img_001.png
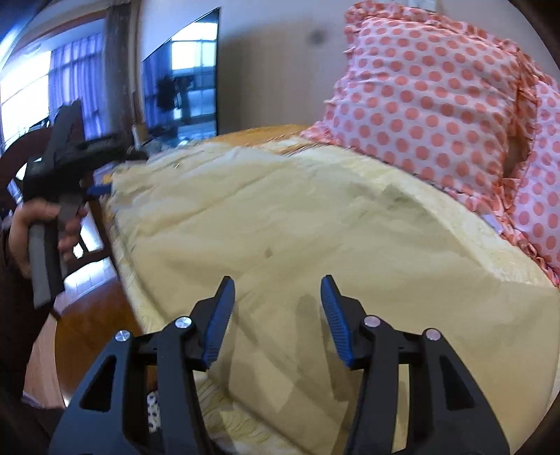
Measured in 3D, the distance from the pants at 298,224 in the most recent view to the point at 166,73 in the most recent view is 3.185 m.
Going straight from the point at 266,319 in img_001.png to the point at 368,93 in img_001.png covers 0.468 m.
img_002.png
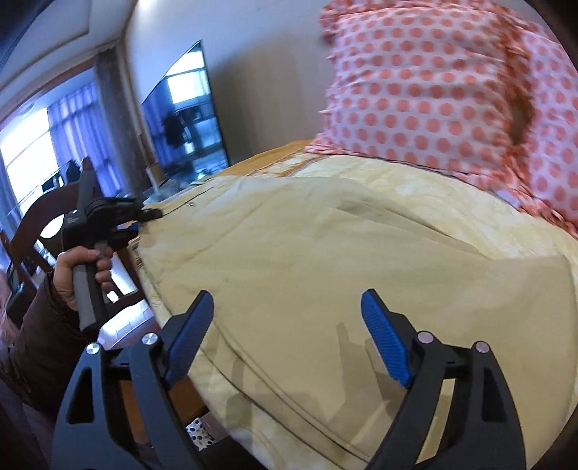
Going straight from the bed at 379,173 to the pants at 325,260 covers 0.237 m.
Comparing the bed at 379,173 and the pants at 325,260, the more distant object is the bed.
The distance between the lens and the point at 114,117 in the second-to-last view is 1.840 m.
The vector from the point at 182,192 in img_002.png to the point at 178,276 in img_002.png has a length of 0.301 m.
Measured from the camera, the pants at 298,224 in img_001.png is 0.203 m away.
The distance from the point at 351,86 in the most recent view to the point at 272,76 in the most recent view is 0.389 m.
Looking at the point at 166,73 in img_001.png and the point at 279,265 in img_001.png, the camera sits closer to the point at 279,265 in img_001.png.
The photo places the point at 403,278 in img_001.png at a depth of 0.150 m.
